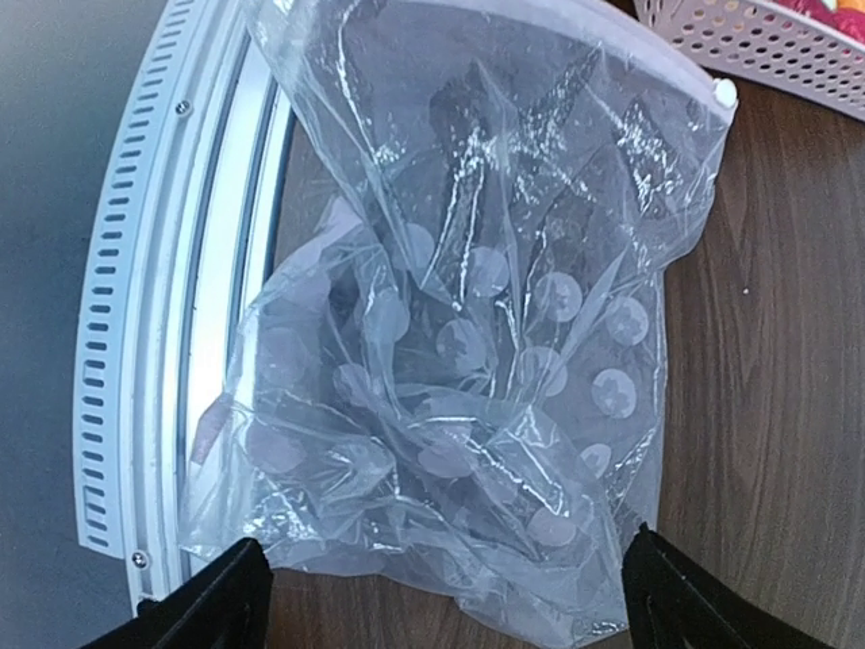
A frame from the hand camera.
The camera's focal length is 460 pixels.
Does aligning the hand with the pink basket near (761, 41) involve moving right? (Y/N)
Y
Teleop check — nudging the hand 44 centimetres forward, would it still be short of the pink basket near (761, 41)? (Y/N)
N
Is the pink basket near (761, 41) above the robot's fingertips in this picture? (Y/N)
Y
